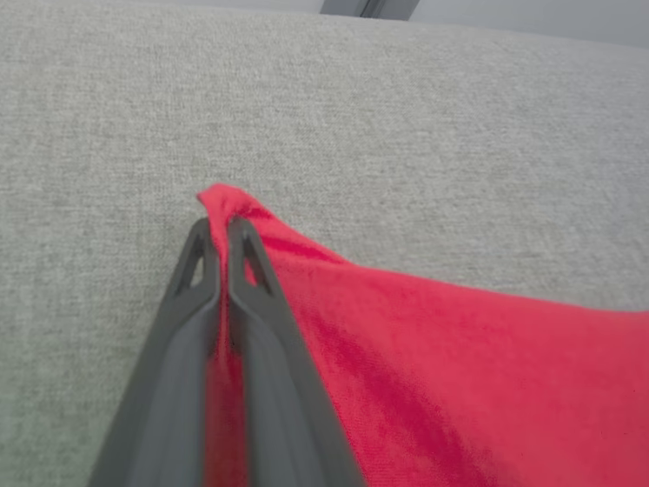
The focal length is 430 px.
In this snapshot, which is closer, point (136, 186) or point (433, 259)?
point (136, 186)

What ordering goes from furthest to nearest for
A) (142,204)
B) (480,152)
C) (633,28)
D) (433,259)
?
(633,28), (480,152), (433,259), (142,204)

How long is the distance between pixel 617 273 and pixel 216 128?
0.157 m

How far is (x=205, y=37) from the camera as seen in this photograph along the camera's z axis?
181 mm

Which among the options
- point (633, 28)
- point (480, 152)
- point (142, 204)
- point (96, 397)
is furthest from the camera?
point (633, 28)

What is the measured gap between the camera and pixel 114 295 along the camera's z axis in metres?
0.113

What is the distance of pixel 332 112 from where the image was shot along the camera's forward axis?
0.178 meters

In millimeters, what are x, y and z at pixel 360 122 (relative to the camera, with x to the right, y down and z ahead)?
(15, -51, 180)

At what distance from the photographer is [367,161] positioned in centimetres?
16.9

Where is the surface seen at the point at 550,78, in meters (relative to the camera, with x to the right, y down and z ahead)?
(0.117, -0.087, 0.241)

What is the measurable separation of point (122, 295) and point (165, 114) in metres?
0.074

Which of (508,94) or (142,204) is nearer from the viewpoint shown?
(142,204)

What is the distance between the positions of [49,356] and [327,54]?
17.2cm

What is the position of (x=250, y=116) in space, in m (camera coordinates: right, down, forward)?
(-0.028, -0.051, 0.163)

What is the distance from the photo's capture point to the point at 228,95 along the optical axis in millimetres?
166

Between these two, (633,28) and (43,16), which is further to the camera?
(633,28)

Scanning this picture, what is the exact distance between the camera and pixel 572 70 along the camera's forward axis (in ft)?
0.825

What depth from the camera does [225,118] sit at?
0.158 metres

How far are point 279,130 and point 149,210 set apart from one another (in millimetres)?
62

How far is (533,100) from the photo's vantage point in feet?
0.735

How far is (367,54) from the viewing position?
0.208m

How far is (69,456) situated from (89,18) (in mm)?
176

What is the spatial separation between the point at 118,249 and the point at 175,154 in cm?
4.2
